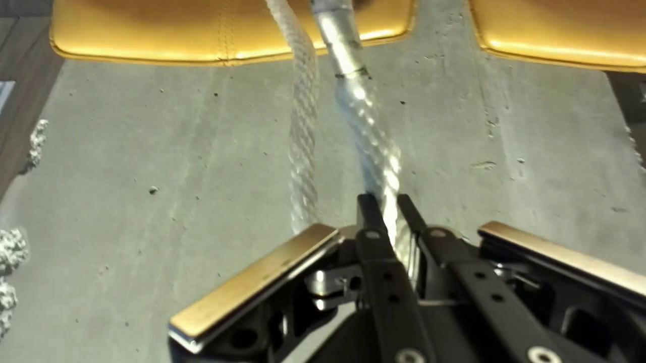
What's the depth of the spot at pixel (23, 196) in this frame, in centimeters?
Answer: Around 42.0 centimeters.
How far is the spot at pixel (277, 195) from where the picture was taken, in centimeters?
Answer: It's about 40.6 centimeters away.
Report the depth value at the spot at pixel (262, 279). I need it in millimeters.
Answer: 102 millimeters or so.
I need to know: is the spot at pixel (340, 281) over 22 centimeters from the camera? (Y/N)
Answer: N
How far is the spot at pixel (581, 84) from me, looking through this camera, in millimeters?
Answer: Estimated at 448 millimeters.
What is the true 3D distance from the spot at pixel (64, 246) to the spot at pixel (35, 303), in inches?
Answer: It comes to 2.3 inches.
